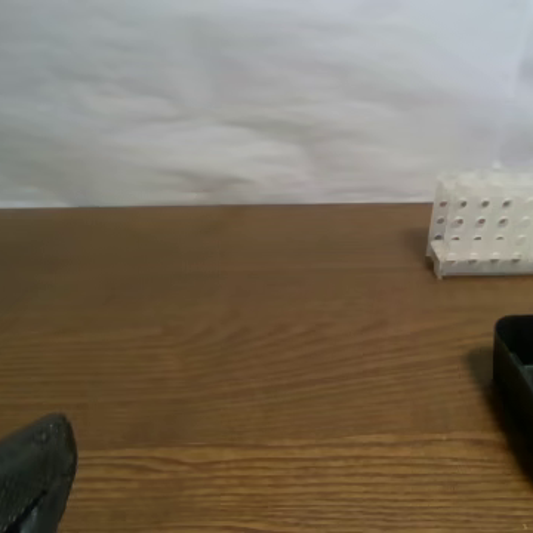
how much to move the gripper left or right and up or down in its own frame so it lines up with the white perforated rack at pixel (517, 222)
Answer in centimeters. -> right by 19.2 centimeters; down by 9.0 centimeters
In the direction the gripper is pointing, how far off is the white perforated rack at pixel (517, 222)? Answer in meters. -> 0.364 meters
